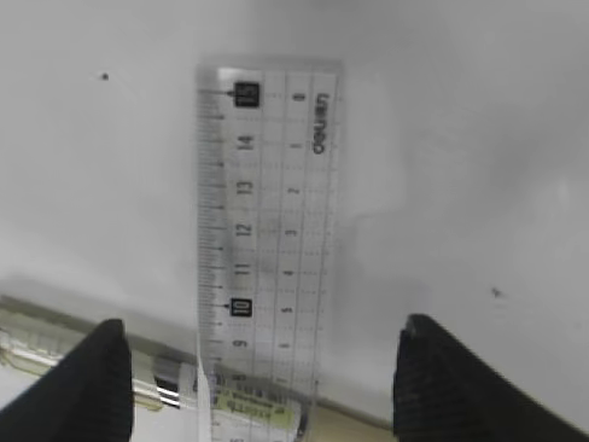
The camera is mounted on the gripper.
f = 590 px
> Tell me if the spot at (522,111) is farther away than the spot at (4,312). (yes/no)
No.
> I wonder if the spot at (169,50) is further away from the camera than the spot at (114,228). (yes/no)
No.
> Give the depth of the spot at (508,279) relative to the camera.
From the lens, the spot at (508,279) is about 14.3cm away.
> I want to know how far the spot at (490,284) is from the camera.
The estimated depth of the spot at (490,284) from the camera is 14.4cm.
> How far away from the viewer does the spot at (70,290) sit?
In camera coordinates, the spot at (70,290) has a depth of 14.9cm.
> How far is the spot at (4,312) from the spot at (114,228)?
As the crow flies, the spot at (4,312) to the spot at (114,228) is 3.9cm.
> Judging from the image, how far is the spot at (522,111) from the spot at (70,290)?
Taking depth into account, the spot at (522,111) and the spot at (70,290) are 11.3cm apart.
